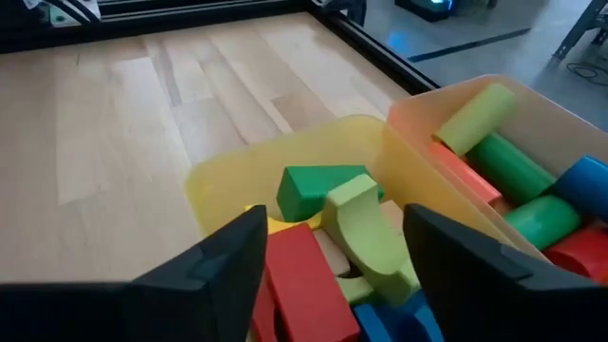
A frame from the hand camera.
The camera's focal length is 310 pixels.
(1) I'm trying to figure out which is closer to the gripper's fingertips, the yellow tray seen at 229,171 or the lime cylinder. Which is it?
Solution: The yellow tray
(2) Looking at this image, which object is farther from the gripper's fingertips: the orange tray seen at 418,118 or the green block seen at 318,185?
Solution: The orange tray
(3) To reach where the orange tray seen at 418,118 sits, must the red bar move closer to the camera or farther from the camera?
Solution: Farther
